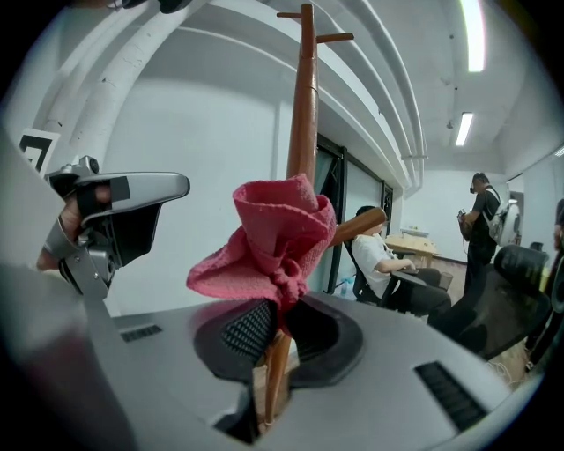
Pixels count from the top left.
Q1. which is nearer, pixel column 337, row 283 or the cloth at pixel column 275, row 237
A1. The cloth at pixel column 275, row 237

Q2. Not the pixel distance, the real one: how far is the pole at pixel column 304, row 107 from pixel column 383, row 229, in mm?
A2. 3085 millimetres

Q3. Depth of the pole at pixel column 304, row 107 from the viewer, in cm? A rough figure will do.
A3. 13 centimetres

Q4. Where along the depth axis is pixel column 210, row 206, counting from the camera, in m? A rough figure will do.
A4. 0.42 metres

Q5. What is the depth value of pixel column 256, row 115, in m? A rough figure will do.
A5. 0.46 metres

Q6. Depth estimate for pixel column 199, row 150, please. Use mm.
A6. 372 millimetres

